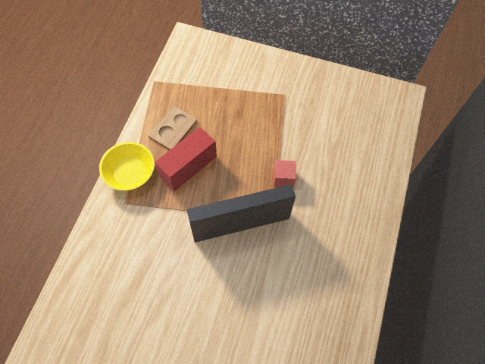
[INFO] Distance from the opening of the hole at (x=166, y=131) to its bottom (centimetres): 0.6
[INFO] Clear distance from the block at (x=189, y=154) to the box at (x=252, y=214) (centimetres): 8.5
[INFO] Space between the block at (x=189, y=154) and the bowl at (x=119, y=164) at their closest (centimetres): 0.7
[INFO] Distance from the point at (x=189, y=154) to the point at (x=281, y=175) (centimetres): 17.3
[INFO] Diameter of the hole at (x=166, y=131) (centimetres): 3.0
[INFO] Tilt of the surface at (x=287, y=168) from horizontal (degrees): 0
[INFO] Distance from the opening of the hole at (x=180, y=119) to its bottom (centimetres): 0.5
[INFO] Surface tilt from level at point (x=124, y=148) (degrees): 56
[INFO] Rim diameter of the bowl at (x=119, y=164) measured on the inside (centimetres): 9.3
